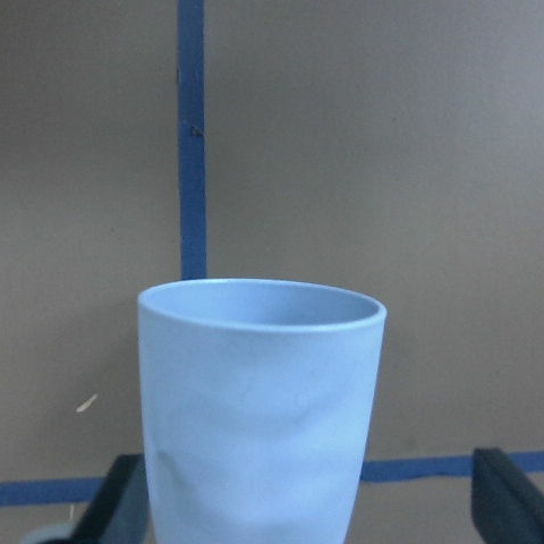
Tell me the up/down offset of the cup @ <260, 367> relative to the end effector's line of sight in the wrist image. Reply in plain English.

Should be 1.3in up.

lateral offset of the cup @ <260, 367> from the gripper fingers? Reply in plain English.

0.5in left to line up with the cup @ <260, 367>.

